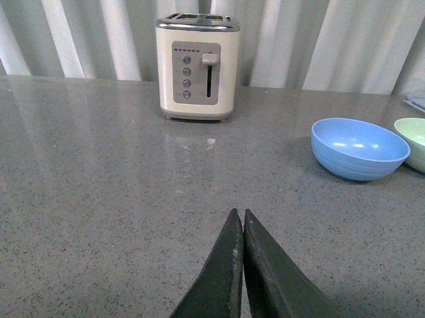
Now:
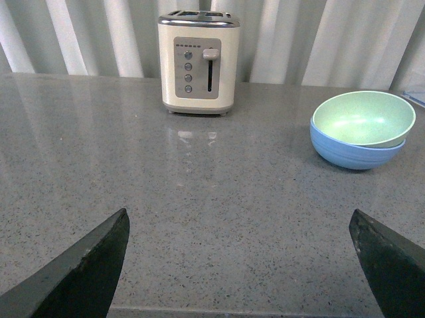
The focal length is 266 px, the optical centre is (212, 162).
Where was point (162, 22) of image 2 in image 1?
[160, 25]
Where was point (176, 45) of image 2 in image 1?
[174, 49]
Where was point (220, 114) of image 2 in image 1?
[219, 120]
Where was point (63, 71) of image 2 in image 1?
[59, 73]
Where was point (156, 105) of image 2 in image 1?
[154, 110]
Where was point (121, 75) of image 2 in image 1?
[118, 78]
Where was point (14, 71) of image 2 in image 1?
[8, 73]
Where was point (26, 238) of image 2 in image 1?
[13, 256]
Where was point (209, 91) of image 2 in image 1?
[208, 96]
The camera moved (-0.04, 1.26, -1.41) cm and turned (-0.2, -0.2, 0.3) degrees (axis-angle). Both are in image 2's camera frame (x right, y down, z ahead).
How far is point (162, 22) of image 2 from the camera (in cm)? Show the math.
In image 1: (160, 25)
Lens distortion: small
With the camera's turn undone = (160, 25) rotated by (0.2, 0.2, -0.3) degrees = (160, 24)
Shift in x = 160 - 162 = -2 px, too small to triangulate
Depth: about 45.1 cm
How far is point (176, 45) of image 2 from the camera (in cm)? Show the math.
In image 1: (174, 49)
Lens distortion: small
With the camera's turn undone = (174, 49) rotated by (0.2, 0.2, -0.3) degrees = (174, 48)
Shift in y = 48 - 45 = 3 px, too small to triangulate
Depth: about 45.9 cm
